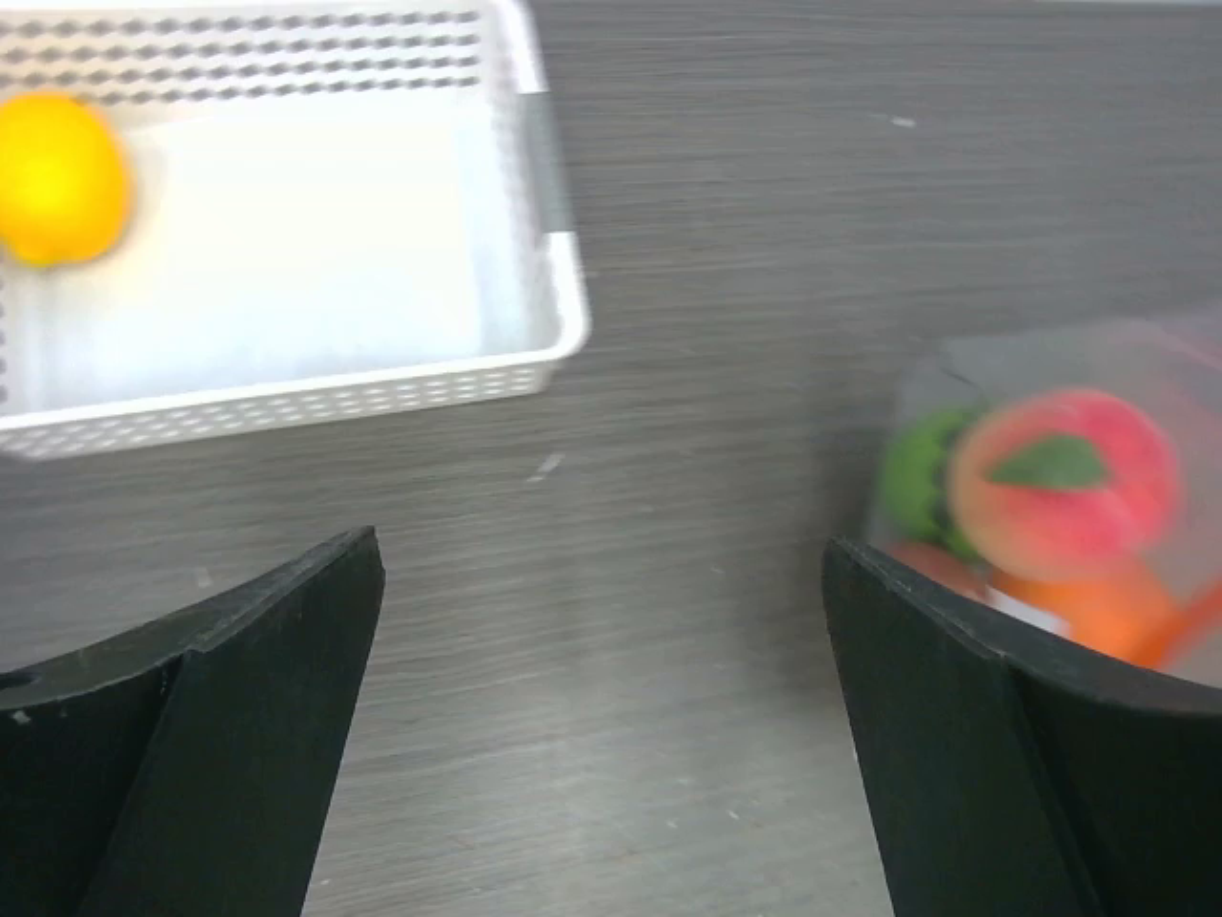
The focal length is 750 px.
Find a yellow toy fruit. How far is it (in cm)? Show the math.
Pixel: (65, 182)
Endpoints: (65, 96), (65, 262)
Span in pixels = 262 − 96 = 166 px
Real span ≈ 8.2 cm
Depth = focal length × real span / span in pixels = 750 × 8.2 / 166 = 37.0 cm
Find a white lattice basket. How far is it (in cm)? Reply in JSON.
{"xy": [350, 247], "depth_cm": 43.4}
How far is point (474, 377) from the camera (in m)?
0.364
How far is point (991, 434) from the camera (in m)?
0.307
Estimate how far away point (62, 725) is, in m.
0.062
